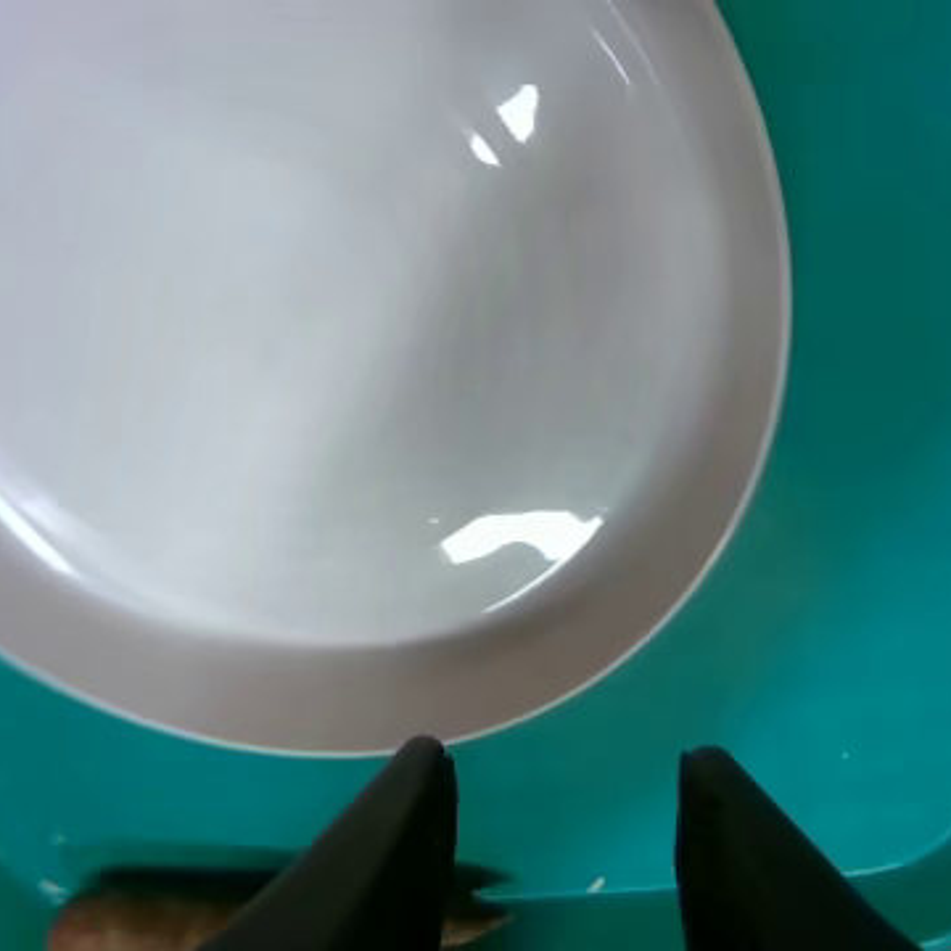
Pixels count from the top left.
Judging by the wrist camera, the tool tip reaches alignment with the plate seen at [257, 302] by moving up.
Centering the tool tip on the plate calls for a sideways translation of 56 millimeters left.
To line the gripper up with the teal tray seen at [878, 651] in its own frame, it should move 70 millimeters right and 47 millimeters down.
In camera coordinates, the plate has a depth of 157 millimeters.
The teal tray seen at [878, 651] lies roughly 119 millimeters from the fingertips.
